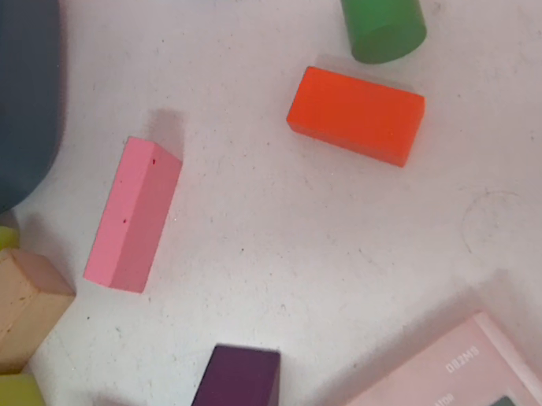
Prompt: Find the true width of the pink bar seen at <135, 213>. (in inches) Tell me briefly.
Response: Roughly 1.1 in.

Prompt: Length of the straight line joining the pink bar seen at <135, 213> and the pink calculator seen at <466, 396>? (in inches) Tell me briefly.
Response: That's roughly 5.5 in.

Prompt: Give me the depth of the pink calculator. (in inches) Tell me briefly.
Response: Looks like 6.9 in.

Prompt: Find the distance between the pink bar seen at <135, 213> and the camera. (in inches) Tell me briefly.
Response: Its depth is about 8.9 in.

